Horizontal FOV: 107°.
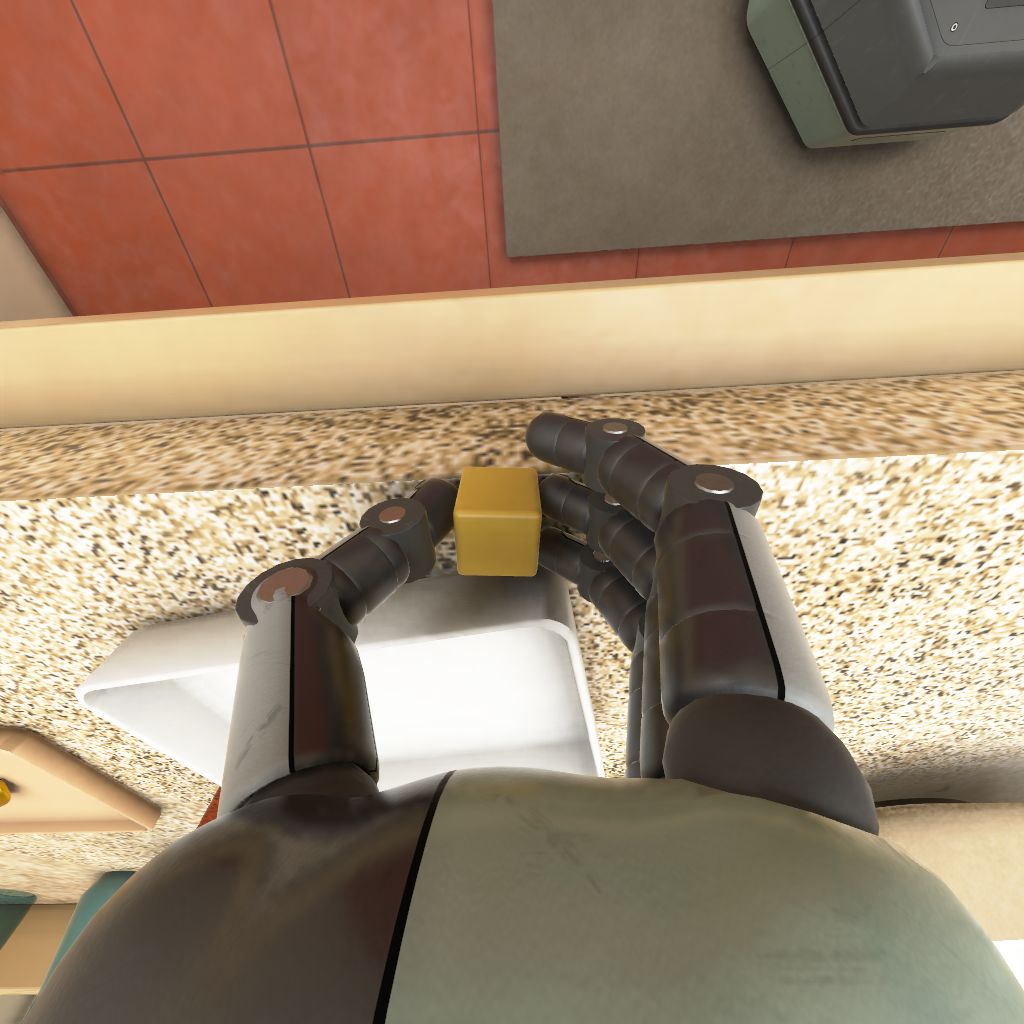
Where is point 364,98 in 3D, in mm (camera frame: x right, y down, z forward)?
(-271, -760, 689)

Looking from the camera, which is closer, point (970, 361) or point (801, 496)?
point (801, 496)

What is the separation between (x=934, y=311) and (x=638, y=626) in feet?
0.73

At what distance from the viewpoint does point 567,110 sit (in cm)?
67.9

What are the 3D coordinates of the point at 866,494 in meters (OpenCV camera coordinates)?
(0.135, -0.007, 0.143)

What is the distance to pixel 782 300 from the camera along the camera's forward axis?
6.91 inches

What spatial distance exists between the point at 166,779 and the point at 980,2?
121.5 centimetres

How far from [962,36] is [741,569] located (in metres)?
0.93

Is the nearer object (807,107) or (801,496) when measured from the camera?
(801,496)

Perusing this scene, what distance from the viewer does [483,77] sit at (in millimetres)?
674

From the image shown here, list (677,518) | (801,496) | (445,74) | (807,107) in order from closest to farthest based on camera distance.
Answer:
1. (677,518)
2. (801,496)
3. (807,107)
4. (445,74)

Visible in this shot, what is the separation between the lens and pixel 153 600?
17.8 centimetres

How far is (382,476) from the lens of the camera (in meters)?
0.14

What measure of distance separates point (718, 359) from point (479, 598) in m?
0.17

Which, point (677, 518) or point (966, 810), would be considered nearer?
point (677, 518)

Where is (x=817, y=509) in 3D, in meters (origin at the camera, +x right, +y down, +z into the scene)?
(0.120, -0.001, 0.147)

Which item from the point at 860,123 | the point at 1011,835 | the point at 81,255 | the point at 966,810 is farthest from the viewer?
the point at 81,255

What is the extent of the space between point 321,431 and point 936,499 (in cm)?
26.1

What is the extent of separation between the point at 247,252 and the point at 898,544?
1156mm

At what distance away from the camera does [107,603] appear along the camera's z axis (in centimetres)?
17.9

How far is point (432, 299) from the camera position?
17.7 cm

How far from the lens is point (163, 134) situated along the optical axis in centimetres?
71.6

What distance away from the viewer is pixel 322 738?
2.38 inches
